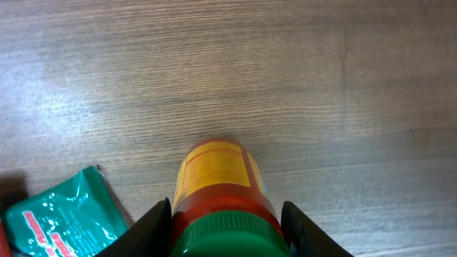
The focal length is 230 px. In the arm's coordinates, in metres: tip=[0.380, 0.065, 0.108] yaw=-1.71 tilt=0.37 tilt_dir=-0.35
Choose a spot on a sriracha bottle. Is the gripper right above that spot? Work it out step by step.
Sriracha bottle: pixel (217, 178)
Spot straight below the gripper: (225, 212)
Error right in the picture ≈ -0.004 m
Error up in the picture ≈ 0.013 m
Picture right, in the arm's axes = (cos(yaw), sin(yaw)) = (cos(-1.71), sin(-1.71)) = (-0.139, -0.990)
Picture up, in the arm's axes = (-sin(yaw), cos(yaw)) = (0.990, -0.139)
Move = error right × picture right + error up × picture up = -0.004 × (-0.139, -0.990) + 0.013 × (0.990, -0.139) = (0.013, 0.002) m
New position = tip + move = (0.380, 0.065) + (0.013, 0.002) = (0.393, 0.067) m
Length of the move = √(0.013² + 0.002²) = 0.013 m
Lined up (within 0.02 m)? 0.013 < 0.02, so yes
